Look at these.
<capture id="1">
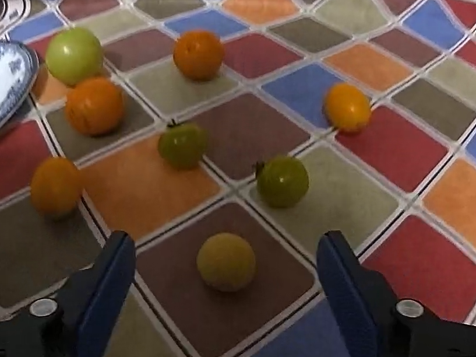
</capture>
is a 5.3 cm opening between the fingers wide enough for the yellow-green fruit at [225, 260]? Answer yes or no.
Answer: yes
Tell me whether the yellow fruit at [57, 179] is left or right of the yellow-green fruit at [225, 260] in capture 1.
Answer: left
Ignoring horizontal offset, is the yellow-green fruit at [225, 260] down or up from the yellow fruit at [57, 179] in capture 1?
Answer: down
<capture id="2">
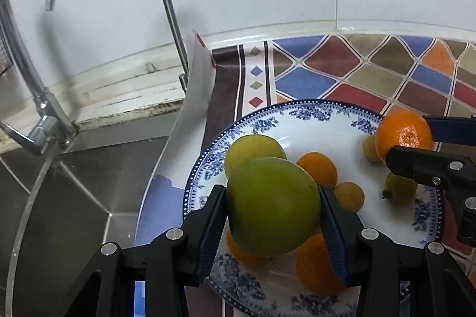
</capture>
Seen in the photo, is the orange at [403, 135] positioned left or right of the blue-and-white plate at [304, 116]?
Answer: right
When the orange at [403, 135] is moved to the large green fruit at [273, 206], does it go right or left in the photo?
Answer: left
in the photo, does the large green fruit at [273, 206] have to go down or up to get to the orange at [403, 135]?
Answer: up
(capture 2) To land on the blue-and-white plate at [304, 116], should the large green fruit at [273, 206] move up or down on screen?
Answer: up
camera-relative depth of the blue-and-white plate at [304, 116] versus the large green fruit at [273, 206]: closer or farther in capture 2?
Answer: farther
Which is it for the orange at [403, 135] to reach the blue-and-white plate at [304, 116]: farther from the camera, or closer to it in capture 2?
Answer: farther
